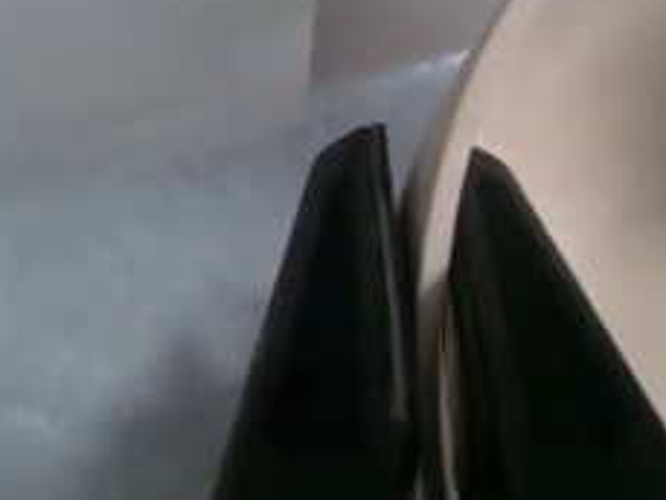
> Work out how far point x=402, y=77 is from the camera's viewpoint.
Approximately 781 millimetres.
> Which one is more in the foreground, point x=74, y=393 or point x=629, y=300?
Point x=629, y=300.
> closest to cam between point x=591, y=74 and point x=251, y=167?
Point x=591, y=74.
> What's the camera depth reading for point x=71, y=295?
Approximately 743 millimetres.
> Is the gap between the camera and point x=143, y=356 smaller than 300 millimetres? (Y/N)
N.
> Give the 3D distance separating point x=629, y=300 and point x=251, y=167.
Approximately 613 millimetres.
